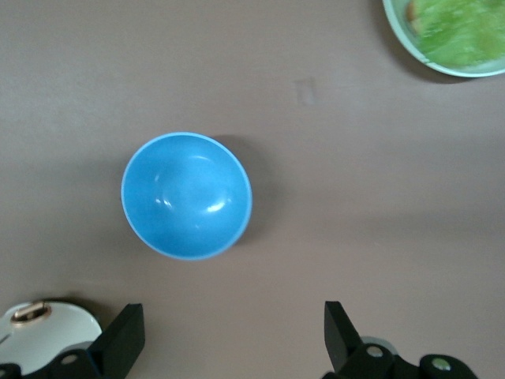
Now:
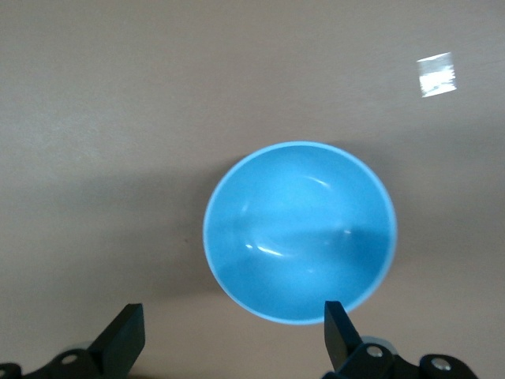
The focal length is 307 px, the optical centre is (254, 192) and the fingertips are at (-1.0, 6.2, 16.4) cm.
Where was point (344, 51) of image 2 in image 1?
[240, 67]
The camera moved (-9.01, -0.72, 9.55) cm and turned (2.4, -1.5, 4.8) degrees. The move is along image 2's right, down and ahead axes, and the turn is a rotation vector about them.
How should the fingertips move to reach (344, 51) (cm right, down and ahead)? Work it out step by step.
In image 1: (240, 67)
Lens distortion: small
Corrected for the turn = (240, 67) rotated by (-2.4, 1.5, -4.8) degrees = (238, 83)
Shift in x = 238 - 344 = -106 px
Pixels from centre = 238 - 254 = -16 px
Depth = (focal length · move right - pixels from centre · move ahead) / shift = (307 · (-9.01) - (-16) · 9.55) / (-106) = (-2766.07 - (-152.8)) / (-106) = -2613.27 / (-106) = 24.7 cm
Right of the camera ≈ 7.3 cm
Down from the camera ≈ -11.5 cm
Offset = (right, down, depth) - fingertips = (7.3, -11.5, 24.7) - (-1.0, 6.2, 16.4) = (8.3, -17.7, 8.3) cm
Between the fingers? no
